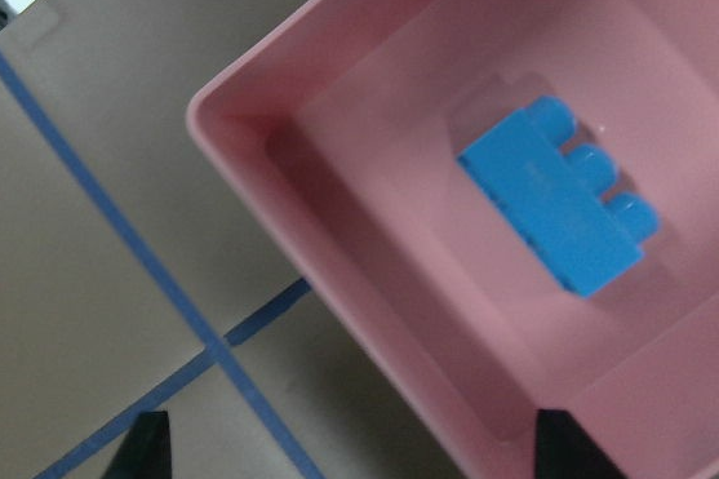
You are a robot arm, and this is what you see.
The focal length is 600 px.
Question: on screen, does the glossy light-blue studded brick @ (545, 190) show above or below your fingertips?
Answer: above

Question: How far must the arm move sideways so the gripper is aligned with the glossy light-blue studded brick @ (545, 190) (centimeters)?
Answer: 10.3 cm right

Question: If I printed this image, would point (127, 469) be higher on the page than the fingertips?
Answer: no

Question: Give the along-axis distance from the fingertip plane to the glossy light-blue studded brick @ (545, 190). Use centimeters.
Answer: 14.2 cm

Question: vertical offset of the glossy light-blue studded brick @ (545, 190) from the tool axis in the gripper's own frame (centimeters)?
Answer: 4.8 cm up

